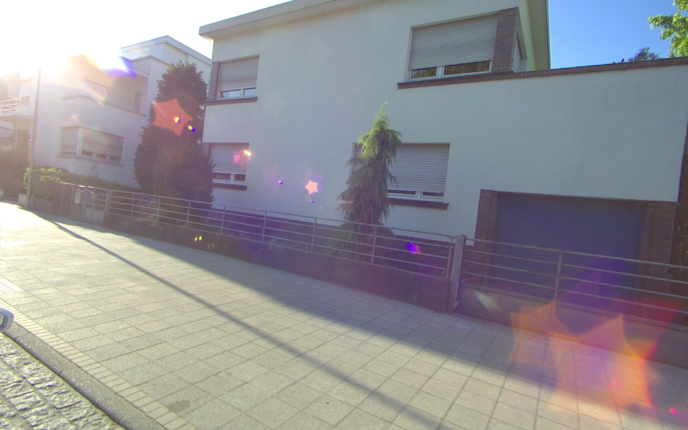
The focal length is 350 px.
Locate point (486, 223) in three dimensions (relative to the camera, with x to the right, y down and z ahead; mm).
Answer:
(3322, -22, 8348)

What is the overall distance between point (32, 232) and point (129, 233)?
2240 mm

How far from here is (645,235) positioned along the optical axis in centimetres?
687

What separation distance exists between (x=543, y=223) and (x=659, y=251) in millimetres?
2031

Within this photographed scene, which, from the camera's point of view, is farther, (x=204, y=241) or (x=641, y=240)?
(x=204, y=241)

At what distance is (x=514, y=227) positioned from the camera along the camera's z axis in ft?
27.1

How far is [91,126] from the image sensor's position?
20.0 meters

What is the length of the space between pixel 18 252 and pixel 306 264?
18.3ft

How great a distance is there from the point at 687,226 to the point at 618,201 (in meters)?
10.9

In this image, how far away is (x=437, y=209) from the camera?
9002mm

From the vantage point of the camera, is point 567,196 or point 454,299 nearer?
point 454,299

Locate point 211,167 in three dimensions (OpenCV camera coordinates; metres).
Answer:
(-4.36, -1.78, 11.54)

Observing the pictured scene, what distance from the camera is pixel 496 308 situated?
18.5 feet

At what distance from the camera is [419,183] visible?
30.9ft

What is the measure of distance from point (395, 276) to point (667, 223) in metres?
5.29

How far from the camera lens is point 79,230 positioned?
1068 centimetres

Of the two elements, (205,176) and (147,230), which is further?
(205,176)

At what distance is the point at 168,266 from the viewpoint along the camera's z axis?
6959 mm

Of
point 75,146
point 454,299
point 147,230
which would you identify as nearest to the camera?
point 454,299

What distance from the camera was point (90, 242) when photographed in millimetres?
8707

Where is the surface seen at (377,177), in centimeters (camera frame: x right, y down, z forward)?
(73, -102, 806)

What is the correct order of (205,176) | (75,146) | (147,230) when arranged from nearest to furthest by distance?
(147,230)
(205,176)
(75,146)

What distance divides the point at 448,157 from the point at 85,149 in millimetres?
20680
